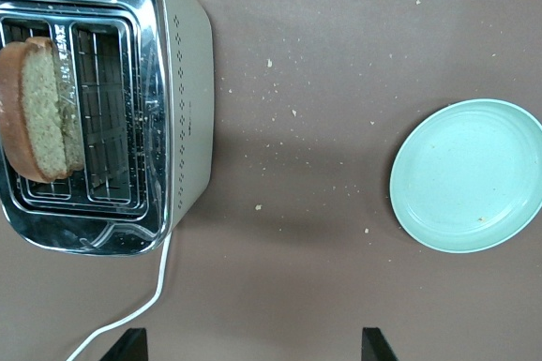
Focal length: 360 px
<question>How far do you have to raise or lower the gripper, in its own frame, to point straight at the blue plate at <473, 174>?
(A) up 7 cm
(B) down 7 cm</question>
<answer>A</answer>
<question>What's the sideways correction so the jaws line up with the toaster?
(A) left 10 cm
(B) right 10 cm</question>
<answer>A</answer>
<question>is the gripper right of the bread slice at <38, 144>
(A) Yes
(B) No</question>
<answer>A</answer>
<question>In gripper-forward terms, how far away is the toaster from the tips?
(A) 22 cm
(B) 11 cm
(C) 6 cm</question>
<answer>B</answer>
<question>Along the gripper frame's vertical axis, how far is the toaster from where the gripper points?
(A) down 17 cm
(B) up 17 cm</question>
<answer>B</answer>
